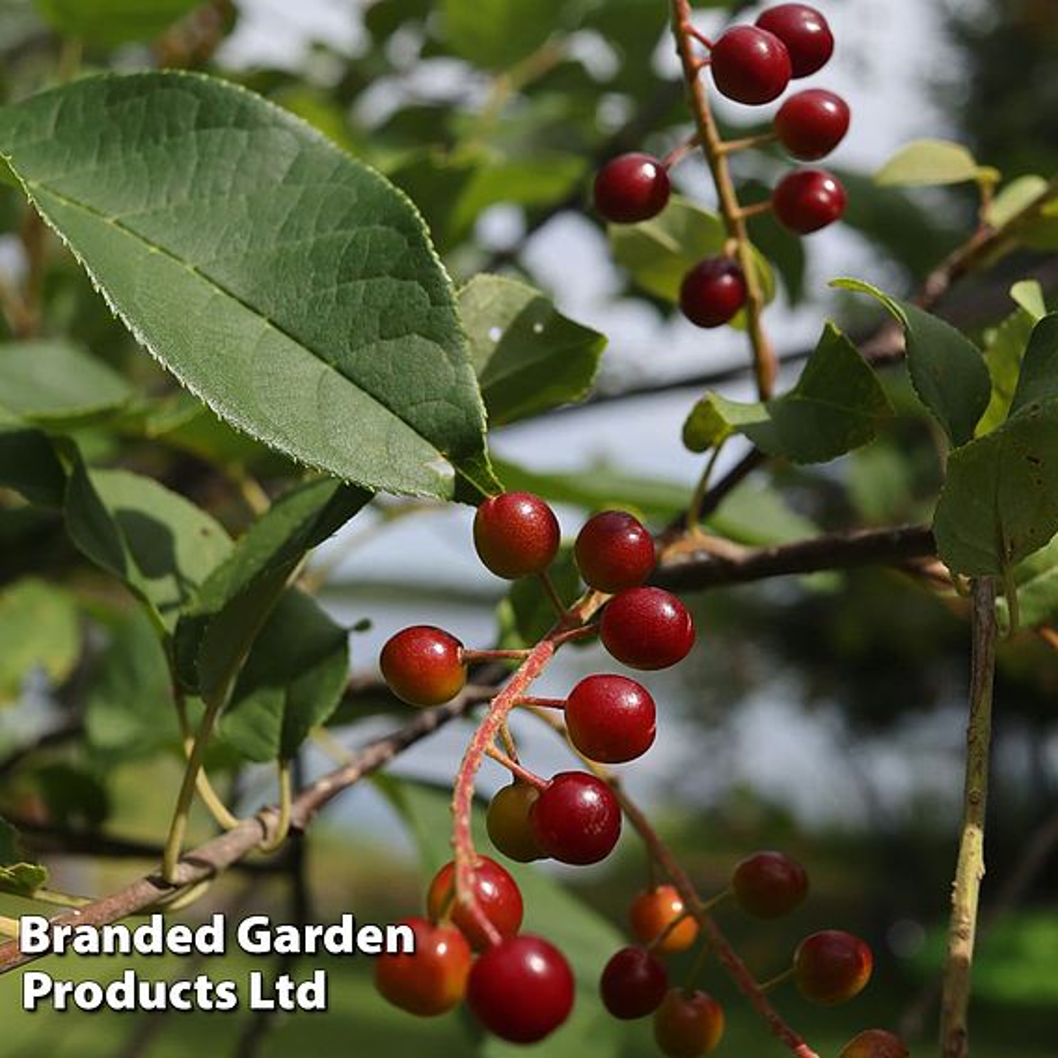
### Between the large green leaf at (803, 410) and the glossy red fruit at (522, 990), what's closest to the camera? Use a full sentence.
Of the large green leaf at (803, 410) and the glossy red fruit at (522, 990), nearest the camera position is the glossy red fruit.

